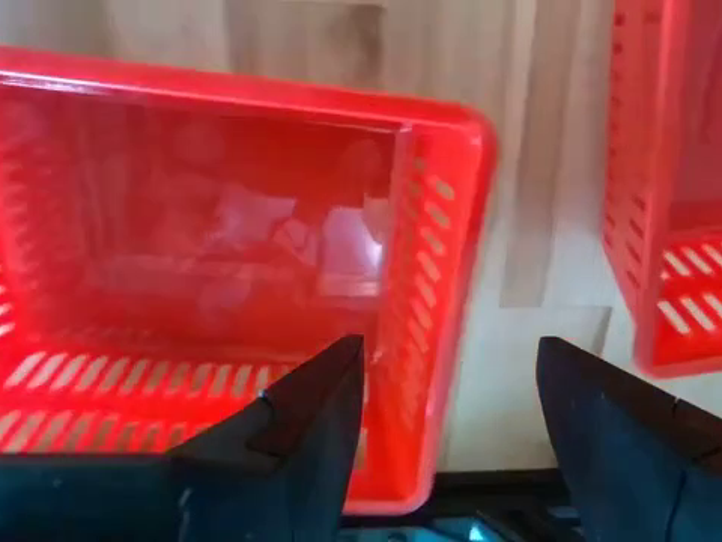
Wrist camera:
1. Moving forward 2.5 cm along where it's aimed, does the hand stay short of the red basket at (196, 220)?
Yes
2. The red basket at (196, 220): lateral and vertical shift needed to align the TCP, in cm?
8.2 cm to the left; 1.8 cm up
